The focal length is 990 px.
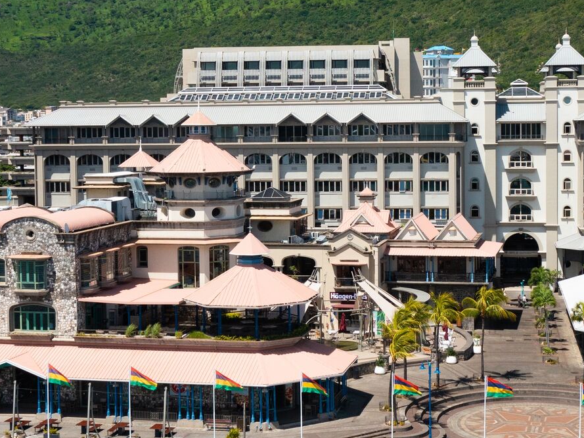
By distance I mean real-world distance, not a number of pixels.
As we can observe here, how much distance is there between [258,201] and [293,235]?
3.72 m

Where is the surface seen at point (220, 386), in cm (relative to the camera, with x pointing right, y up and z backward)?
(-339, -800, -4762)

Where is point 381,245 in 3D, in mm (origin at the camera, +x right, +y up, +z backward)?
(6783, -2023, -73815)

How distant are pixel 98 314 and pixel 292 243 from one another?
69.0 ft

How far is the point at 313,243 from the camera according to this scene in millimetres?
72213

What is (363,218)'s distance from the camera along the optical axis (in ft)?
248

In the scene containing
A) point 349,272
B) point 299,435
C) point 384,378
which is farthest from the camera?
point 349,272

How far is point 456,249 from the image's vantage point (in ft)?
252

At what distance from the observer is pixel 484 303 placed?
6289 cm

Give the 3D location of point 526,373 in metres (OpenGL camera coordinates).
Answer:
(14.09, -9.27, -58.76)

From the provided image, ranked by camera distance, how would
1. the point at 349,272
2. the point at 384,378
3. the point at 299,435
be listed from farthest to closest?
the point at 349,272 → the point at 384,378 → the point at 299,435

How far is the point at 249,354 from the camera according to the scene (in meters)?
50.2

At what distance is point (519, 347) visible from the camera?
2621 inches

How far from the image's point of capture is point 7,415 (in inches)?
2088

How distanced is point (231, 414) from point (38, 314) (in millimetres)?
12041

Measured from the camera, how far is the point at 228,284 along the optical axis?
167 ft

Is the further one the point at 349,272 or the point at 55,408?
the point at 349,272

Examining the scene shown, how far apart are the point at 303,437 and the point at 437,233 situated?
116 ft

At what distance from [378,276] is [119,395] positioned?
2628 centimetres

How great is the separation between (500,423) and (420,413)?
13.7 ft

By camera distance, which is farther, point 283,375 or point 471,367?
point 471,367

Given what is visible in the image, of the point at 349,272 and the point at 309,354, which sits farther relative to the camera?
the point at 349,272

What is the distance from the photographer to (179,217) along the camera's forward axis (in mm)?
59372
